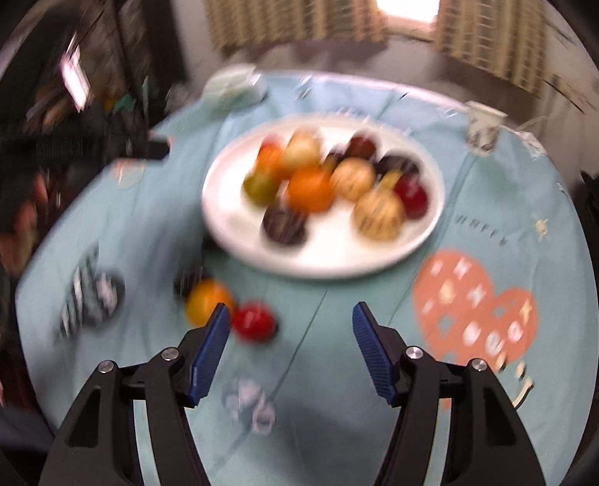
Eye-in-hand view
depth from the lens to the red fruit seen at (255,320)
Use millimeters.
162 mm
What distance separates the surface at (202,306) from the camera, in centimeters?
16.6 cm
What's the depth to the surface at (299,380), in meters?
0.154 m
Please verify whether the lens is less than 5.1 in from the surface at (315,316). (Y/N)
N
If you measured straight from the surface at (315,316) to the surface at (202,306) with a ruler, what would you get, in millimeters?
89 mm
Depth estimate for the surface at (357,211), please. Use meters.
0.200 m
